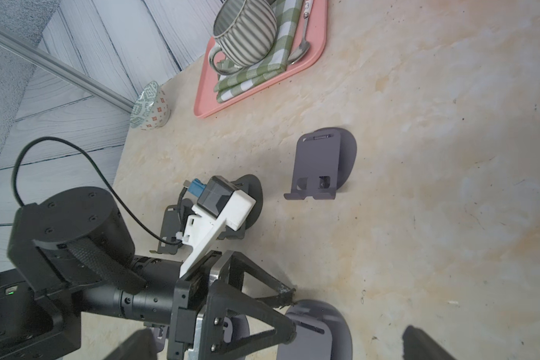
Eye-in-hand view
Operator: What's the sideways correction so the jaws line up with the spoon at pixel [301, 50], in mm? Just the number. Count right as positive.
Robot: 29
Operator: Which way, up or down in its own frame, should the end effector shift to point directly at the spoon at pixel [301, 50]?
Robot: up
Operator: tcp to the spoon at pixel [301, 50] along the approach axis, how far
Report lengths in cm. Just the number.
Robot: 36.7
